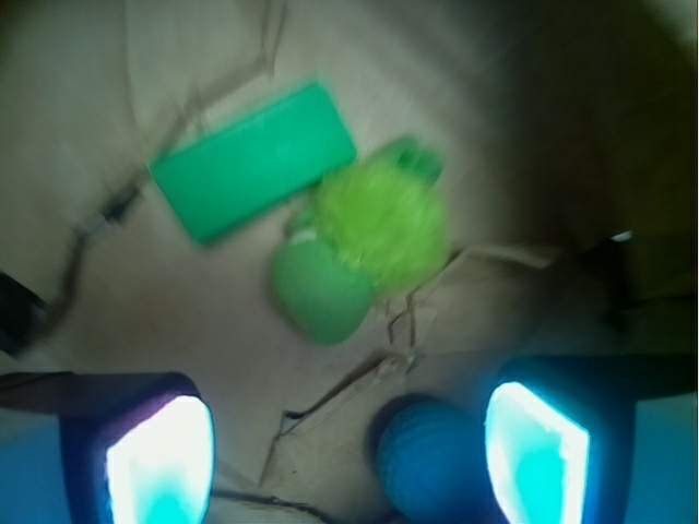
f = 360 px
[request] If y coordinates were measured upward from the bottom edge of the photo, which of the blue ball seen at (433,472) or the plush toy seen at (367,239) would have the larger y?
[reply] the plush toy
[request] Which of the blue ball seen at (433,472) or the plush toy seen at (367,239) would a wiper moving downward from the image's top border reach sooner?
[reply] the plush toy
